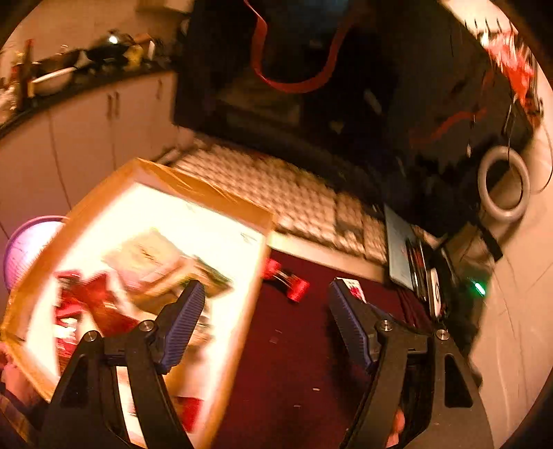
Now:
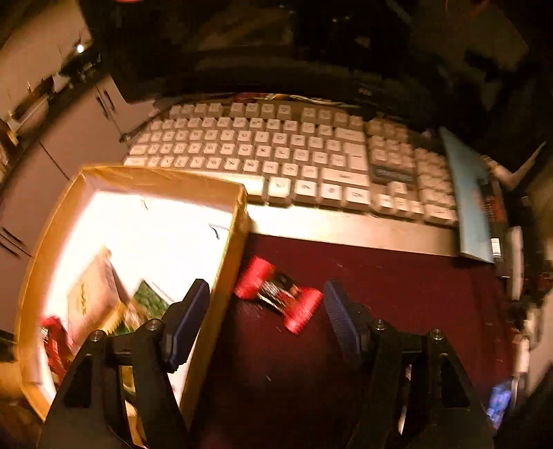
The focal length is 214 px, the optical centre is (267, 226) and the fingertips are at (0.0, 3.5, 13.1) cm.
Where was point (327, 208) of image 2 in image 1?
[309, 240]
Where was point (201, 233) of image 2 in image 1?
[236, 237]
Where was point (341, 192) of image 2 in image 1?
[319, 232]
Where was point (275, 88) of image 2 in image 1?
[278, 155]
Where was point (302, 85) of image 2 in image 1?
[297, 160]
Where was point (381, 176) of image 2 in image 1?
[342, 227]
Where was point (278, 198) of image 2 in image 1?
[283, 228]
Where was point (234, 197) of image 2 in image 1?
[264, 220]
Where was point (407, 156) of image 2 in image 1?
[359, 218]
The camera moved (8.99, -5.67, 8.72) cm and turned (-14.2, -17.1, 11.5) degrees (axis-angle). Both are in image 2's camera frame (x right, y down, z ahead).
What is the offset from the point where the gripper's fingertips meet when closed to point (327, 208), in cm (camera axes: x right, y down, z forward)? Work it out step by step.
Match in image 1: (309, 240)
Lens distortion: small
With the camera's turn undone = (309, 240) rotated by (14.2, 17.1, -11.5) degrees = (380, 168)
Parallax in x = 380 − 327 = 53 px
Pixels from centre = 380 − 267 = 113 px
Depth = (focal length × move right − pixels from centre × move ahead) ÷ parallax = (214 × 8.99 − 113 × 8.72) ÷ 53 = (1923.86 − 985.36) ÷ 53 = 938.5 ÷ 53 = 17.7 cm
Right of the camera ≈ 5.1 cm
Down from the camera ≈ -1.6 cm
From the fingertips = (right, down, depth) − fingertips = (5.1, -1.6, 17.7) − (0.0, 3.5, 13.1) = (5.1, -5.1, 4.6) cm
Would the fingertips close on that exact spot? no
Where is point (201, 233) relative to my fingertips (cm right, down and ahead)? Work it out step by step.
Match in image 1: (236, 237)
Lens distortion: small
With the camera's turn undone = (236, 237) rotated by (14.2, 17.1, -11.5) degrees = (298, 183)
Parallax in x = 298 − 201 = 97 px
Pixels from centre = 298 − 267 = 31 px
Depth = (focal length × move right − pixels from centre × move ahead) ÷ parallax = (214 × 8.99 − 31 × 8.72) ÷ 97 = (1923.86 − 270.32) ÷ 97 = 1653.54 ÷ 97 = 17.0 cm
Right of the camera ≈ -5.4 cm
Down from the camera ≈ 0.6 cm
From the fingertips = (right, down, depth) − fingertips = (-5.4, 0.6, 17.0) − (0.0, 3.5, 13.1) = (-5.4, -2.9, 3.9) cm
Would the fingertips close on that exact spot? no
